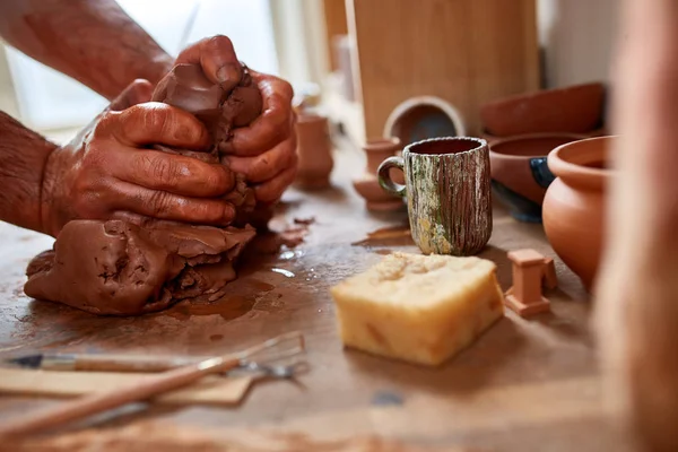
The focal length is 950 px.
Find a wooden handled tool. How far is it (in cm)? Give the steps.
Pixel: (102, 363)
Endpoints: (7, 361), (206, 358)
Size in the image = √((206 − 7)² + (361 − 358)²) = 199 px
Physical size ≈ 15.4 cm
Depth = focal length × physical size ÷ size in the image = 950 × 15.4 ÷ 199 = 73.5 cm
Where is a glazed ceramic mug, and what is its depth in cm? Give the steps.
Pixel: (445, 193)
Endpoints: (426, 140), (466, 254)
Size in the image = √((466 − 426)² + (254 − 140)²) = 121 px
Physical size ≈ 11.2 cm
Depth = focal length × physical size ÷ size in the image = 950 × 11.2 ÷ 121 = 87.9 cm
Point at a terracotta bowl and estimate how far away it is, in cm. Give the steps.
Pixel: (579, 205)
Endpoints: (582, 140), (584, 286)
Size in the image = √((584 − 582)² + (286 − 140)²) = 146 px
Physical size ≈ 11.5 cm
Depth = focal length × physical size ÷ size in the image = 950 × 11.5 ÷ 146 = 74.8 cm
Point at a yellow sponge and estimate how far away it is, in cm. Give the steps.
Pixel: (419, 305)
Endpoints: (338, 316), (501, 294)
Size in the image = √((501 − 338)² + (316 − 294)²) = 164 px
Physical size ≈ 12.5 cm
Depth = focal length × physical size ÷ size in the image = 950 × 12.5 ÷ 164 = 72.4 cm
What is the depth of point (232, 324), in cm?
81.0
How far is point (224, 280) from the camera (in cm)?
89.8
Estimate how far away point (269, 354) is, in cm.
74.5
